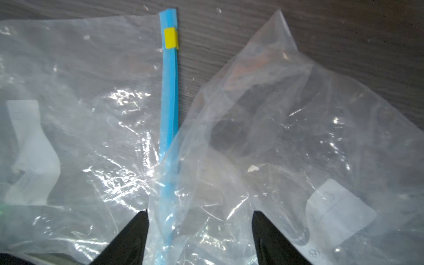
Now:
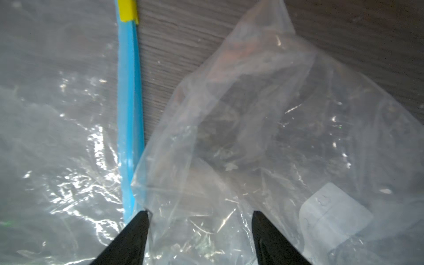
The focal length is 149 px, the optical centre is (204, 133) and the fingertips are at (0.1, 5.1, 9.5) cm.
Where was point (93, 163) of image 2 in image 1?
[139, 161]
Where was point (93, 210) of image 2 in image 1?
[135, 200]
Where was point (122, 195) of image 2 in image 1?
[159, 189]
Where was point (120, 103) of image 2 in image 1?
[162, 112]
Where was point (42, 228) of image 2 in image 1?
[92, 214]
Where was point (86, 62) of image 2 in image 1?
[136, 80]
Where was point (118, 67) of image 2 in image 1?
[162, 84]
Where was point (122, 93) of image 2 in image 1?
[163, 105]
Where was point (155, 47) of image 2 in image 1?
[191, 67]
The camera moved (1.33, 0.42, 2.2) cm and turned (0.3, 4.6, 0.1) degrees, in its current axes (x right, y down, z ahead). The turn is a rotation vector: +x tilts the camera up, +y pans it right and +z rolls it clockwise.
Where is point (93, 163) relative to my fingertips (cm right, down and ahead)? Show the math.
Same point in image 1: (139, 161)
Lens distortion: small
Without the rotation = (139, 161) rotated by (-0.3, -4.6, -0.1) degrees = (124, 163)
Parallax in x = 124 - 93 = 31 px
Pixels from centre = 124 - 204 = -80 px
Depth = (focal length * move right - pixels from centre * move ahead) / parallax = (149 * 1.33 - (-80) * 2.2) / 31 = (198.17 - (-176)) / 31 = 374.17 / 31 = 12.1 cm
Right of the camera = (x - centre x) * depth / focal length = (93 - 204) * 12.1 / 149 = -9.0 cm
Down from the camera = (y - centre y) * depth / focal length = (163 - 133) * 12.1 / 149 = 2.4 cm
From the fingertips = (right, down, depth) - fingertips = (-9.0, 2.4, 12.1) - (0.1, 5.1, 9.5) = (-9.1, -2.7, 2.6) cm
If I closed now, would that point be between the fingertips? no
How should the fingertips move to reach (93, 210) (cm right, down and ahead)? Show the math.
Same point in image 1: (135, 200)
Lens distortion: small
Without the rotation = (135, 200) rotated by (-0.3, -4.6, -0.1) degrees = (120, 204)
Parallax in x = 120 - 93 = 27 px
Pixels from centre = 120 - 204 = -84 px
Depth = (focal length * move right - pixels from centre * move ahead) / parallax = (149 * 1.33 - (-84) * 2.2) / 27 = (198.17 - (-184.8)) / 27 = 382.97 / 27 = 14.2 cm
Right of the camera ≈ -10.6 cm
Down from the camera ≈ 6.8 cm
From the fingertips = (right, down, depth) - fingertips = (-10.6, 6.8, 14.2) - (0.1, 5.1, 9.5) = (-10.7, 1.7, 4.7) cm
If I closed now, would that point be between the fingertips? no
